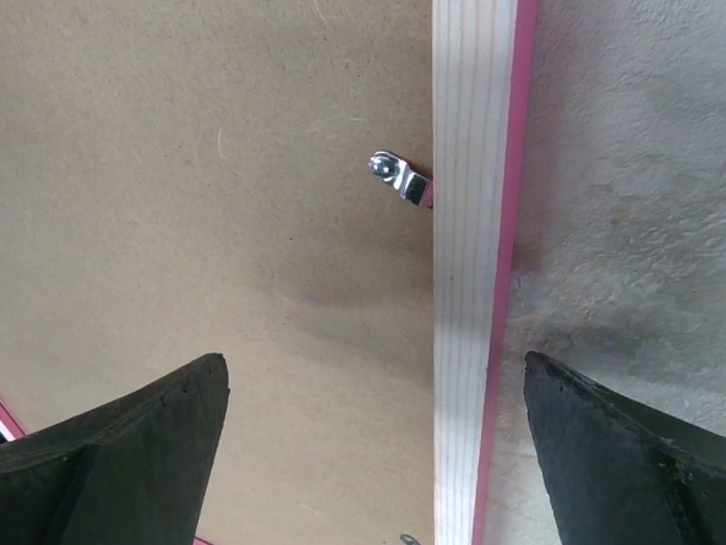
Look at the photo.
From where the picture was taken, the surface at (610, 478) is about 3.6in away.
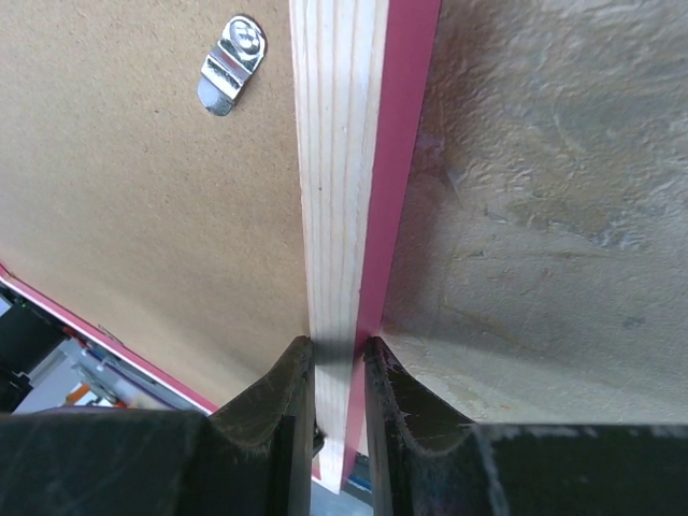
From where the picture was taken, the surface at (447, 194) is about 3.8in away.
